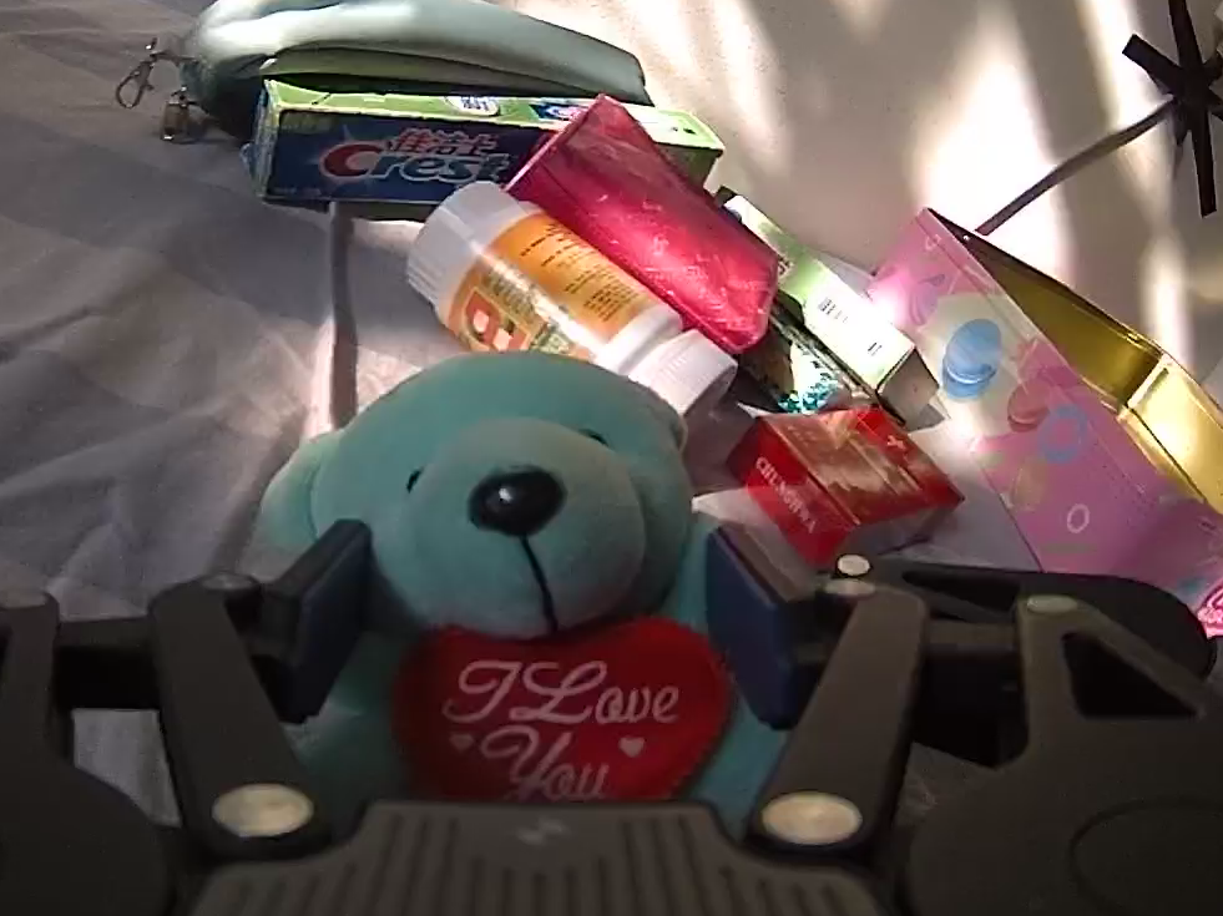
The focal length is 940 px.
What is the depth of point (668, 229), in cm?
31.9
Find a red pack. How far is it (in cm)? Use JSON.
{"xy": [839, 480], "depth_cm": 30.5}
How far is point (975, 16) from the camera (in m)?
0.541
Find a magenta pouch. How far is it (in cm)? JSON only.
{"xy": [596, 176], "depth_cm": 31.4}
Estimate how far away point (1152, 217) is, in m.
0.631
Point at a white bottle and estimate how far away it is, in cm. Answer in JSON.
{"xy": [506, 277], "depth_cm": 28.7}
